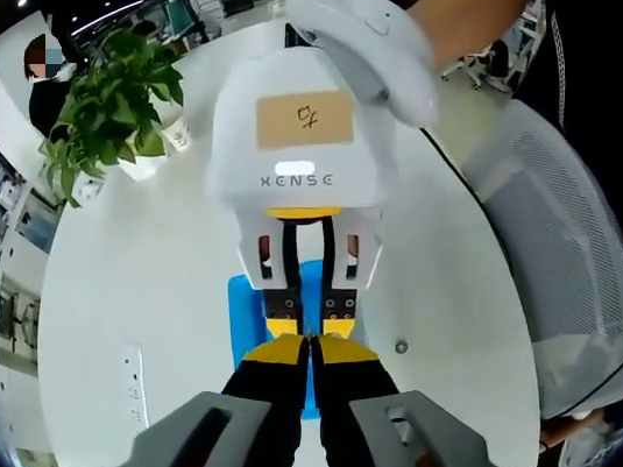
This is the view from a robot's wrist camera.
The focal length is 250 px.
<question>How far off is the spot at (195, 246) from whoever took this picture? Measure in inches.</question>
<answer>14.6 in</answer>
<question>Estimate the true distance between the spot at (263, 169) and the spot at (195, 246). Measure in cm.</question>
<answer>35.7 cm</answer>
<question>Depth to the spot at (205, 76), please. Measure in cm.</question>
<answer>72.9 cm</answer>
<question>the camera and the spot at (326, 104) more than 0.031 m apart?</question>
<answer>Yes</answer>
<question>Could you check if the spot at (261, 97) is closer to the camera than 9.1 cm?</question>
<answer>Yes</answer>
